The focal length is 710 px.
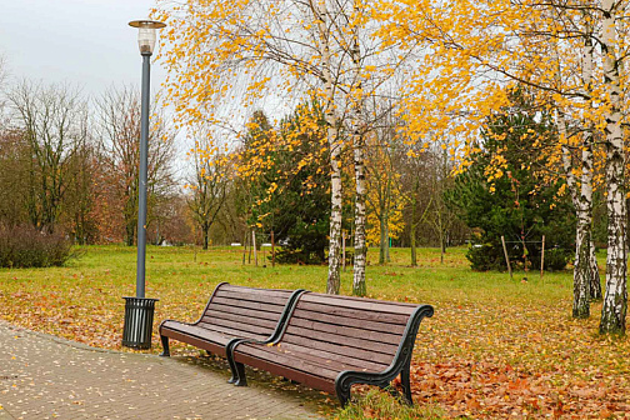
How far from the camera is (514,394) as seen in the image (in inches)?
244

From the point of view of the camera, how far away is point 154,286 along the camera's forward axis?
17.5m

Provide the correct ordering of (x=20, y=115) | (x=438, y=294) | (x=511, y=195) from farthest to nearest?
(x=20, y=115) → (x=511, y=195) → (x=438, y=294)

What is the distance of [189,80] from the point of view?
39.1 feet

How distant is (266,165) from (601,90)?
632cm

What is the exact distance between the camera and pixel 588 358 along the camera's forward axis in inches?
314

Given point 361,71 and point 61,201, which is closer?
point 361,71

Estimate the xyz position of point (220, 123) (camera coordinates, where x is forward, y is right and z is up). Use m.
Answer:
(12.12, -1.62, 1.50)

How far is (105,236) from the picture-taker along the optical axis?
47.0 metres

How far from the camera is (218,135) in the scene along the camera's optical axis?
1233cm

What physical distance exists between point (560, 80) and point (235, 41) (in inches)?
227

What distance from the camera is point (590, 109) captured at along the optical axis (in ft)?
27.5

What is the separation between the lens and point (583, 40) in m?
12.2

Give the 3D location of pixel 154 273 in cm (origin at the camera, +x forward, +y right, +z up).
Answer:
(2174, -491, -192)

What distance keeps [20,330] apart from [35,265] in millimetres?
13886

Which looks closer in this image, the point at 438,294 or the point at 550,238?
the point at 438,294

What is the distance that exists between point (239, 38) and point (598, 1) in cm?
572

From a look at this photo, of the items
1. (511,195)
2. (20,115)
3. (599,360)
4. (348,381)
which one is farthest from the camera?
(20,115)

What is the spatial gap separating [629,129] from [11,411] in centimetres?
1279

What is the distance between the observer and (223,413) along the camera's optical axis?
600 centimetres

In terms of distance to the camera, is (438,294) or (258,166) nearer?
(258,166)

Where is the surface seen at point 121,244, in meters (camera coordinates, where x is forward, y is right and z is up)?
(44.46, -12.10, -2.14)

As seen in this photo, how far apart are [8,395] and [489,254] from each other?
19113 millimetres
